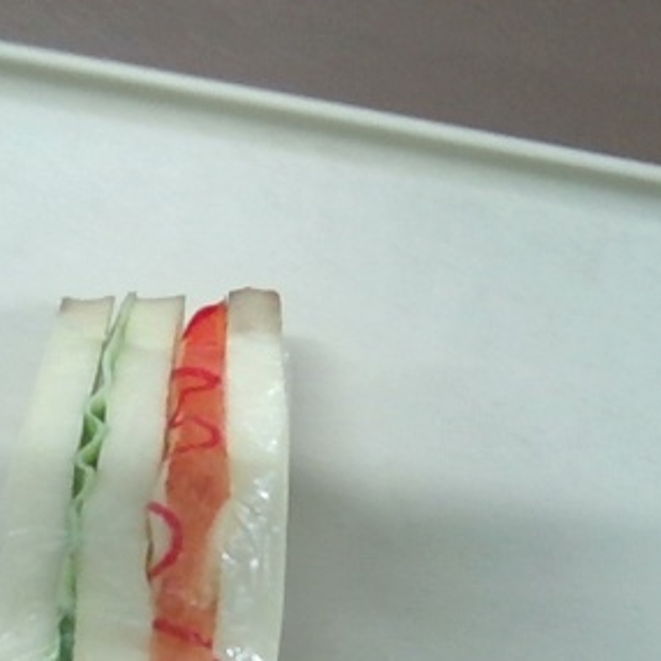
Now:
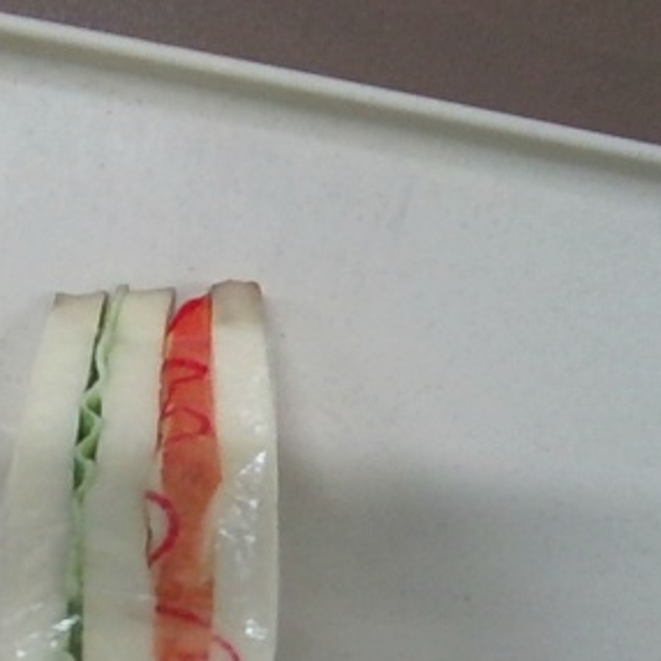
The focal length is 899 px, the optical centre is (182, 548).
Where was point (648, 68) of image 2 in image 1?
out of view
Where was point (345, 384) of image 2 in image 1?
[540, 415]
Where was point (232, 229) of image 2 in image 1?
[446, 278]
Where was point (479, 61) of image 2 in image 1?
out of view
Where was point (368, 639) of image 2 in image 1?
[549, 644]
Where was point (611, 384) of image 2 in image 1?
out of view
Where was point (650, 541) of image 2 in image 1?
out of view
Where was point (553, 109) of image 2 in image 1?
out of view
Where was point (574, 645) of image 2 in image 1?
out of view
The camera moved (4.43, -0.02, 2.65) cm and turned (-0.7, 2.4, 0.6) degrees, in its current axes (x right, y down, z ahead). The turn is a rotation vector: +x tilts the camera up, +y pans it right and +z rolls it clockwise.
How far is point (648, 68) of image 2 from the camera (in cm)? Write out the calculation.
Same point in image 1: out of view, so can't triangulate
Depth: about 19.2 cm
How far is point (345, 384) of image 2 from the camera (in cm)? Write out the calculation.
Same point in image 1: (540, 415)
Lens distortion: small
With the camera's turn undone = (540, 415) rotated by (0.7, -2.4, -0.6) degrees = (496, 402)
Parallax in x = 496 - 345 = 151 px
Pixels from centre = 496 - 182 = 314 px
Depth = (focal length * move right - pixels from centre * move ahead) / parallax = (899 * 4.43 - 314 * 2.65) / 151 = (3982.57 - 832.1) / 151 = 3150.47 / 151 = 20.9 cm
